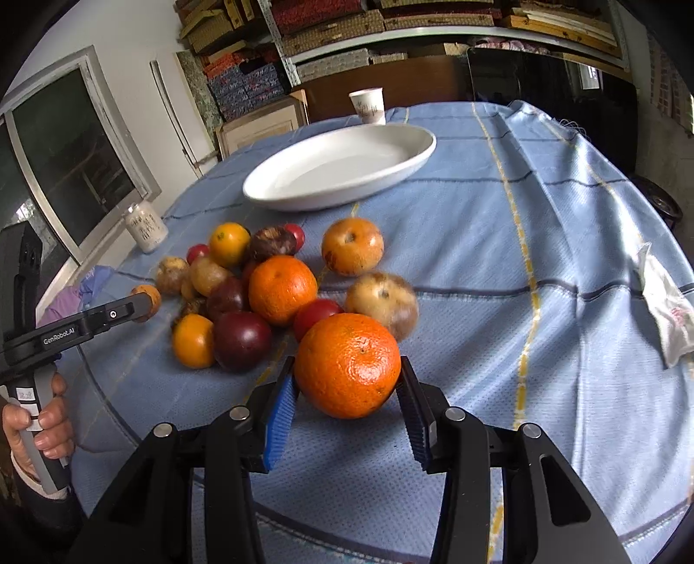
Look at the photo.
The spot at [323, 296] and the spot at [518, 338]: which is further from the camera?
spot at [323, 296]
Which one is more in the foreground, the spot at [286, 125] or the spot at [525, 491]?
spot at [525, 491]
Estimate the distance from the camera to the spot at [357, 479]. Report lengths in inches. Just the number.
4.1
